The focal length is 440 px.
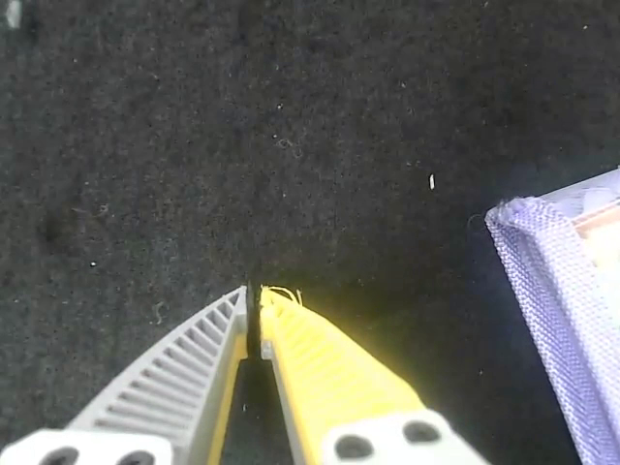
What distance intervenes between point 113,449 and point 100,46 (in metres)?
0.14

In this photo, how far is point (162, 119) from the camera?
15.7cm

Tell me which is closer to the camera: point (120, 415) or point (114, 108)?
point (120, 415)

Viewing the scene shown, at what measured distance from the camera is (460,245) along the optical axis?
0.15 m

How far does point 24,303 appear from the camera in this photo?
0.15 meters

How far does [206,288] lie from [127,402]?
6.9cm

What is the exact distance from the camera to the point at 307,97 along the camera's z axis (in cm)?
15.7

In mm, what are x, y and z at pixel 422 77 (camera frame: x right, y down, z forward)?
(44, -53, 157)

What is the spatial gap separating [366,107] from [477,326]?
0.281ft

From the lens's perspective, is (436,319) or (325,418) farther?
(436,319)

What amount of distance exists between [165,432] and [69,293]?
9.6 centimetres

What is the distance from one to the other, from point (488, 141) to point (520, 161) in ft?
0.04

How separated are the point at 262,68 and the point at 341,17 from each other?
34 mm

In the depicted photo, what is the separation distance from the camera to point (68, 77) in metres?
0.16

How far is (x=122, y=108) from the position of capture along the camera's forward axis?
0.16 metres

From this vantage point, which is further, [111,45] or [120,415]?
[111,45]

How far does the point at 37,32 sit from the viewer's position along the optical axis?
15.9 cm

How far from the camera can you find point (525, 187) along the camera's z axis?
0.505 feet

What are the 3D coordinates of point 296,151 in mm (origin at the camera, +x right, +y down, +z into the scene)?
(-1, -27, 156)

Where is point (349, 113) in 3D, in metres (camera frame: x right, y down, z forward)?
(0.018, -0.040, 0.157)

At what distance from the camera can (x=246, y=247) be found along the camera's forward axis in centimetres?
15.4
